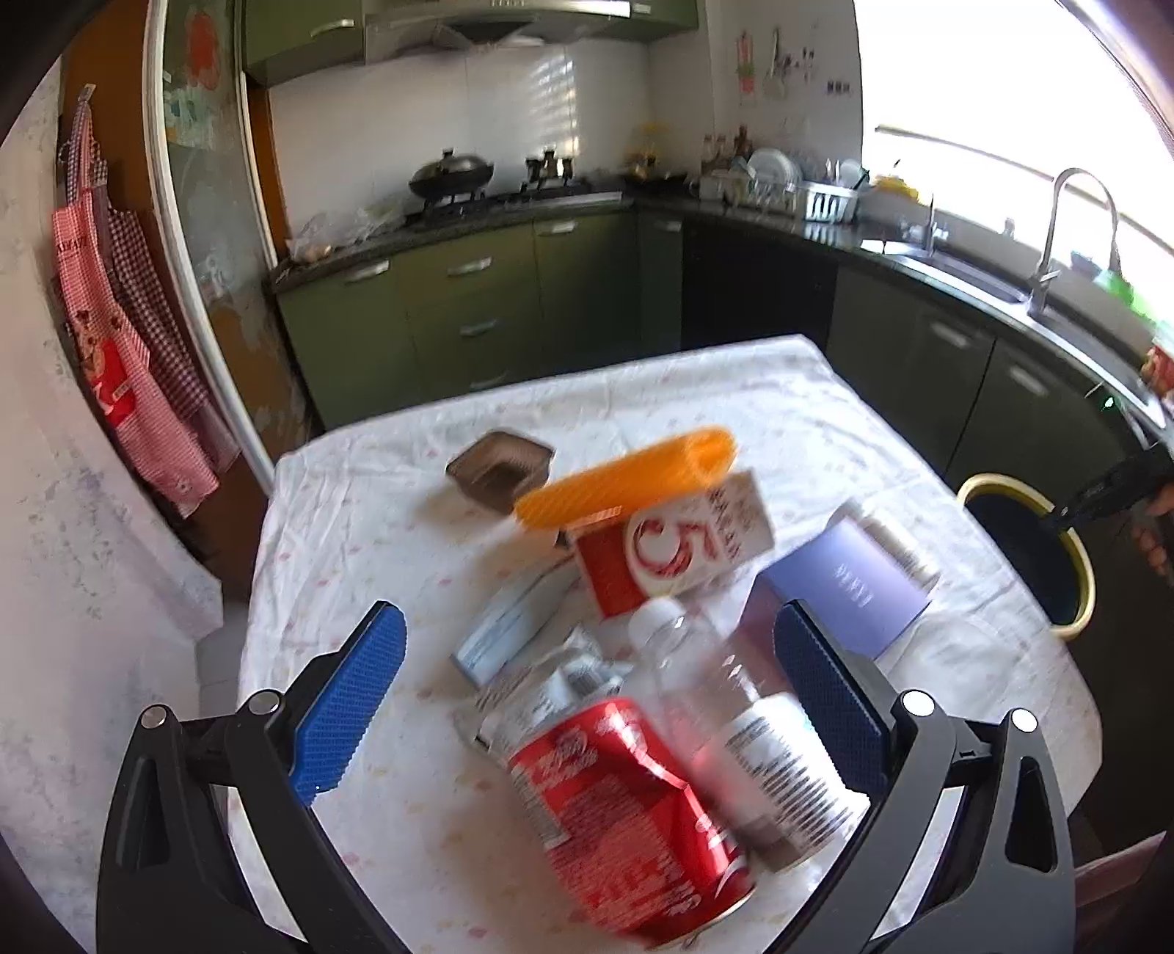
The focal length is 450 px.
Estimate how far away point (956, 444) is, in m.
0.67
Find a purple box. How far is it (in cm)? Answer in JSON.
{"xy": [853, 588], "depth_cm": 20.1}
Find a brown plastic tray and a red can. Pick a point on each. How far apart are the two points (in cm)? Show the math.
Brown plastic tray: at (499, 468), depth ≈ 34.5 cm
Red can: at (633, 846), depth ≈ 12.6 cm
Offset across the image ≈ 16.7 cm
Depth offset = 34.5 - 12.6 = 21.9 cm
Distance = √(offset across the image² + depth offset²) = √(16.7² + 21.9²) = 27.5 cm
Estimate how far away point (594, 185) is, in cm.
152.3
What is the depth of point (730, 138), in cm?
135.3
